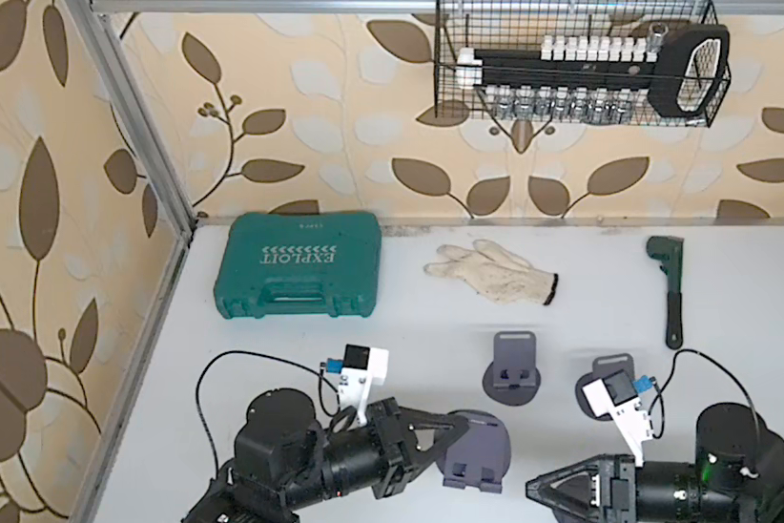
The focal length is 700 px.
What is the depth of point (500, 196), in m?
1.232
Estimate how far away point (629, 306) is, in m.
1.125
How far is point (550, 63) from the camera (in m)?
0.840
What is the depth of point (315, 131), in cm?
112.0
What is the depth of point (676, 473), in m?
0.643
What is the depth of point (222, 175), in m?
1.191
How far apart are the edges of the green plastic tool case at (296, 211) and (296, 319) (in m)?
0.189
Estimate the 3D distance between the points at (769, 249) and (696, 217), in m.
0.137
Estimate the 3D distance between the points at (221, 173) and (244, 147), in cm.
8.4
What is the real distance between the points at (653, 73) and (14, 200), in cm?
78.0
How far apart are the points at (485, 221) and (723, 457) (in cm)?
75.9
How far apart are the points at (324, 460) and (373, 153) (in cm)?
64.9
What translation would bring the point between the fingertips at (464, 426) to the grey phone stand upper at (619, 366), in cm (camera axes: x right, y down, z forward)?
20.8, -3.5, 23.8
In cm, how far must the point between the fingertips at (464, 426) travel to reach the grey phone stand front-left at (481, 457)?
3.8
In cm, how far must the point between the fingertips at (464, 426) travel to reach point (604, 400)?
14.6
